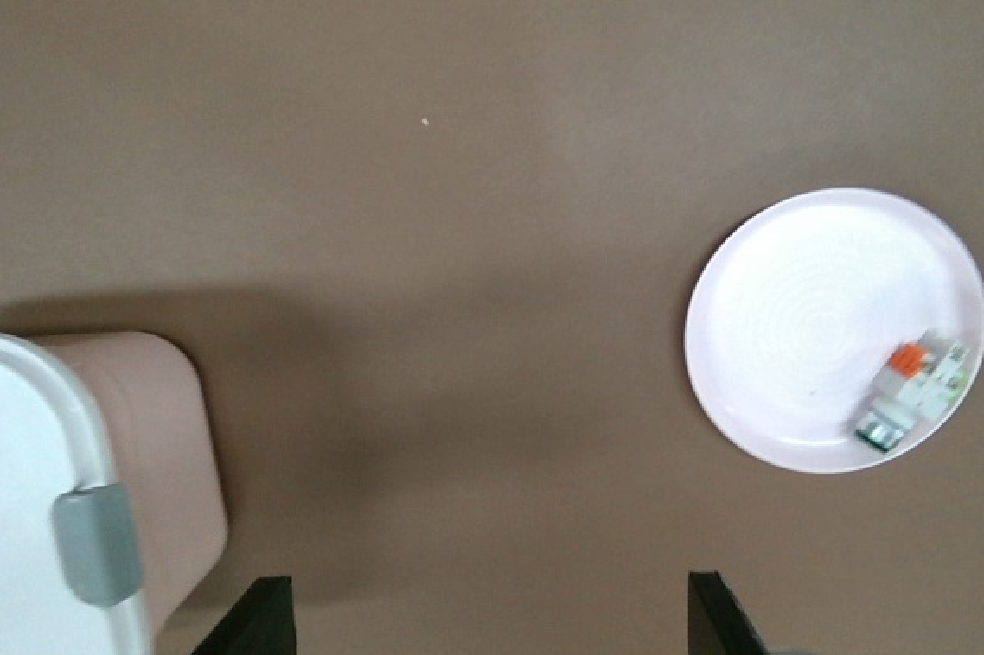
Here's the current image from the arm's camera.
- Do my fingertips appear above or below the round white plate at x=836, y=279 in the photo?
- below
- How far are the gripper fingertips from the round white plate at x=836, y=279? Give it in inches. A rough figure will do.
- approx. 14 inches
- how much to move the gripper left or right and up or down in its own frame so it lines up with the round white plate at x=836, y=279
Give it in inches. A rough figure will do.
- right 8 inches and up 3 inches
